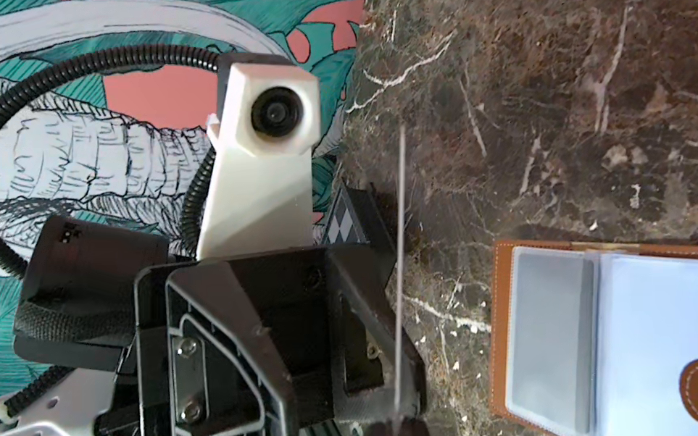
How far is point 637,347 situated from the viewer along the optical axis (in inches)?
9.28

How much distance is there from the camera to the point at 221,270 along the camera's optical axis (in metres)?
0.186

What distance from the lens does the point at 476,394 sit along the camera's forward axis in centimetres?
36.8

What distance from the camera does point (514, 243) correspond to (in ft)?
1.040

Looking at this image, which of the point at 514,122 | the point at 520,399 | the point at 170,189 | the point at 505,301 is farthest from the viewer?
the point at 170,189

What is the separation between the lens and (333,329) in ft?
0.686

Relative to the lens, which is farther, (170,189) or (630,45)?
(170,189)

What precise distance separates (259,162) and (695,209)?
0.204 meters

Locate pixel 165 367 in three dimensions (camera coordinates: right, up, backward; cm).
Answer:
(-6.9, -5.3, -20.1)

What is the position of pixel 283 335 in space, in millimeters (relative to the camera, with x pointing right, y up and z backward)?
(-26, -45, -209)

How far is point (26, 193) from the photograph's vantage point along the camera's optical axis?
2.134ft

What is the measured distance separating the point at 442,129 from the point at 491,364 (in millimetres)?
209

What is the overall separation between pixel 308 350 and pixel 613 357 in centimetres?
15.8

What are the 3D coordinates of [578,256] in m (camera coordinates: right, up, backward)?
(0.132, -0.020, -0.272)

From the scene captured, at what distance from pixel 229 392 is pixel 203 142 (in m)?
0.571

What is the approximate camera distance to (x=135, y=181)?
68.9 cm

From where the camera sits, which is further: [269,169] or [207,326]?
[269,169]

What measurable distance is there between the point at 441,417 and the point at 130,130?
1.721 ft

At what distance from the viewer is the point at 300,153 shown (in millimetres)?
207

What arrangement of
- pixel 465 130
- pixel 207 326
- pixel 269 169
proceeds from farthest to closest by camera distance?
1. pixel 465 130
2. pixel 269 169
3. pixel 207 326

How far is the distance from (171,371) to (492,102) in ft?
0.981

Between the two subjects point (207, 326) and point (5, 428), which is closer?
point (207, 326)

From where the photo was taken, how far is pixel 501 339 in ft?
1.055
